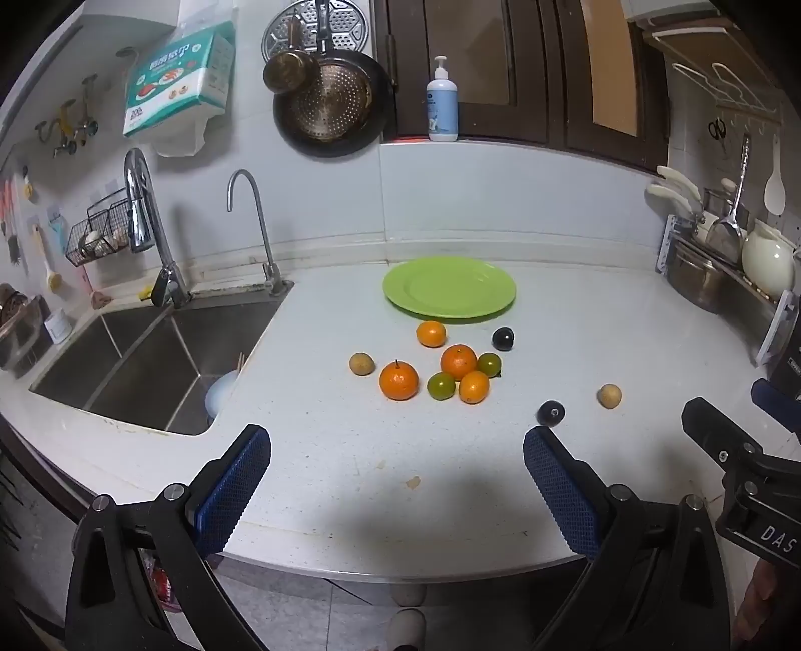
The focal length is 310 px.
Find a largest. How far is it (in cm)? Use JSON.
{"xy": [458, 361], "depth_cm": 32.1}
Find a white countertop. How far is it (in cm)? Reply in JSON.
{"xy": [576, 311], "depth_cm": 44.1}
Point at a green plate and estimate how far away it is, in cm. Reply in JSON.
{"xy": [449, 288], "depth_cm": 50.3}
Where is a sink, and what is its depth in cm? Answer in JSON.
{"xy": [150, 361], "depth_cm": 51.2}
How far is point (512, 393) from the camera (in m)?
0.31
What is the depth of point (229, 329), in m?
0.59
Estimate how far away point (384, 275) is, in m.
0.57
